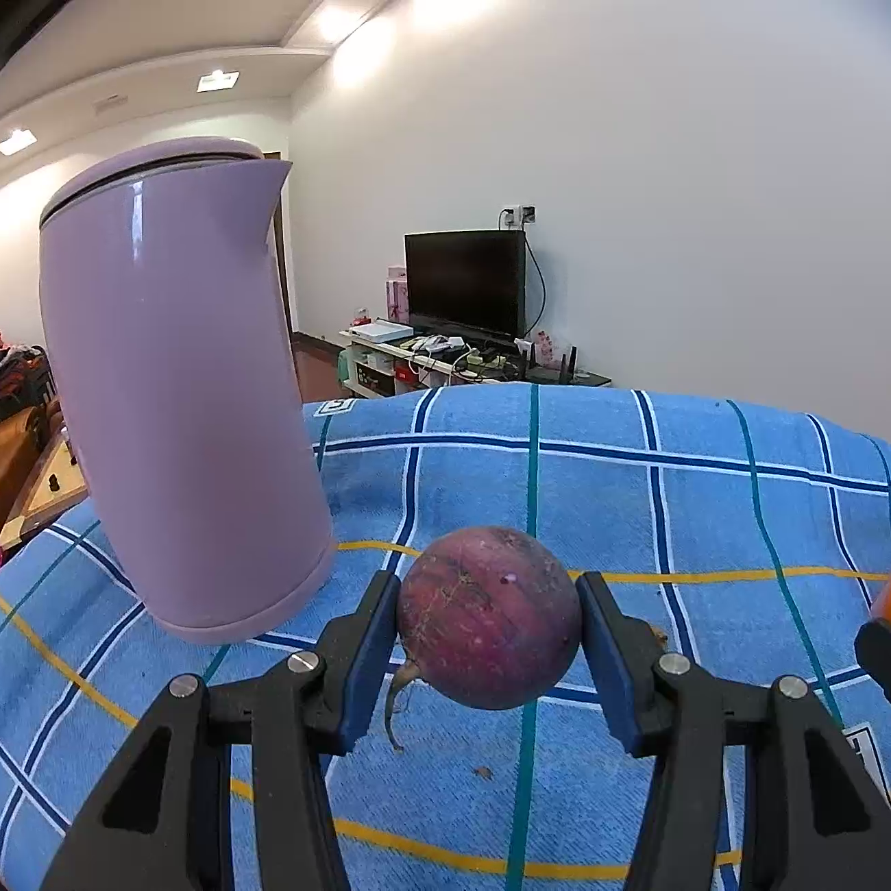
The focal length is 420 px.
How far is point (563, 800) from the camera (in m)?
0.117
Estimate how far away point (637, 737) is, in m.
0.061
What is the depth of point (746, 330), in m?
1.065
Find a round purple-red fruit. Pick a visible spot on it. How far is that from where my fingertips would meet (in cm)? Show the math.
Where the fingertips would meet: pixel (483, 581), depth ≈ 13.1 cm
Round purple-red fruit: pixel (489, 617), depth ≈ 9.0 cm
Forward = object depth − fingertip depth = 9.0 − 13.1 = -4.1 cm
Right of the fingertips ≈ 0.1 cm
Down from the fingertips ≈ -0.3 cm
Straight-line distance = √(forward² + right² + down²) = √((-4.1)² + 0.1² + (-0.3)²) = 4.1 cm
